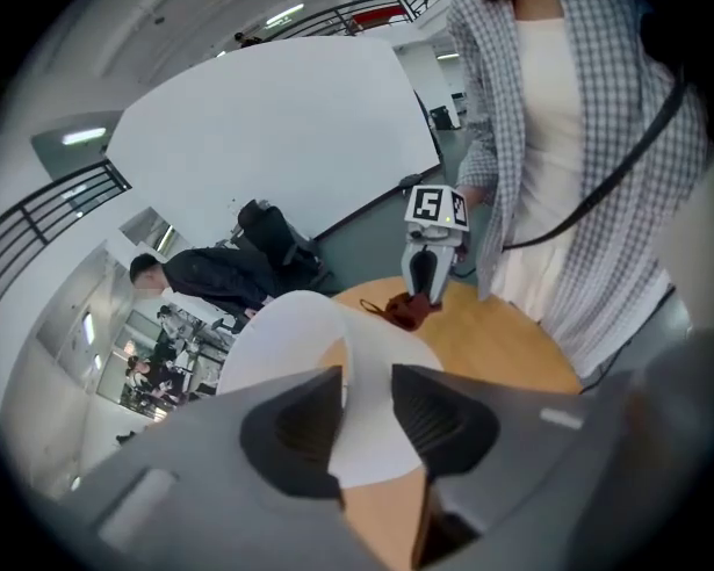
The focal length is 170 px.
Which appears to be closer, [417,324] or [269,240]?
[417,324]

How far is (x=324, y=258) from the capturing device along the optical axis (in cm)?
236.4

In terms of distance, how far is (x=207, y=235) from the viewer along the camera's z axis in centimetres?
204.5

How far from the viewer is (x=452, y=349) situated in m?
0.368

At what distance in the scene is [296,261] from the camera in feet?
4.508

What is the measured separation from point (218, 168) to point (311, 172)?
1.190 m

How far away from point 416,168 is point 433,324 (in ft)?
8.767

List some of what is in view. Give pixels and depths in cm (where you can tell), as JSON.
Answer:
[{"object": "bunched dark-red cloth", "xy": [406, 311], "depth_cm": 28.4}, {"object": "lamp", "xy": [296, 316]}]

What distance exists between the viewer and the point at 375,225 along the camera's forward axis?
2232mm

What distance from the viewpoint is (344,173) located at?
209.0 cm

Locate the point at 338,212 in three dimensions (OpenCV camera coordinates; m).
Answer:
(-0.275, -1.072, 2.454)

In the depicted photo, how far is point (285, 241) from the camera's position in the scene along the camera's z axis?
1.501 m

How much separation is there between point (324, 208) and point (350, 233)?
1.730 ft

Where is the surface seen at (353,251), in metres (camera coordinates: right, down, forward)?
(-0.043, -0.427, 2.145)

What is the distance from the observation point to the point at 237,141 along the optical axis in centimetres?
144.9

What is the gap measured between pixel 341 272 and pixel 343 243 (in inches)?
21.15

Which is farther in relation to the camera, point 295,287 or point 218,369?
point 218,369

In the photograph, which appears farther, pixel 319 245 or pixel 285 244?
pixel 319 245
